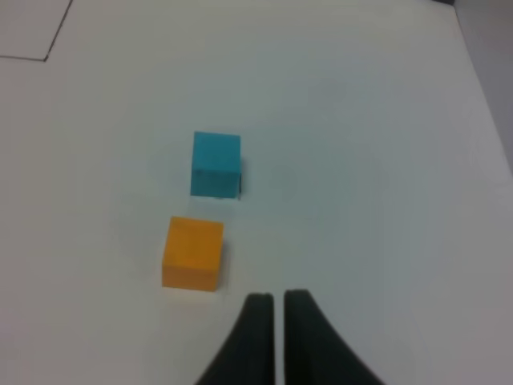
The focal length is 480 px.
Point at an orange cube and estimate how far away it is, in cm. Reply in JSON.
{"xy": [192, 253], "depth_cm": 34.9}
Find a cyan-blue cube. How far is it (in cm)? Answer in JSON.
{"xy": [216, 163], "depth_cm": 39.6}
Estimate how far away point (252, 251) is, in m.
0.399
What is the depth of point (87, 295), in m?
0.359
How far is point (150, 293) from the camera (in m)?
0.366
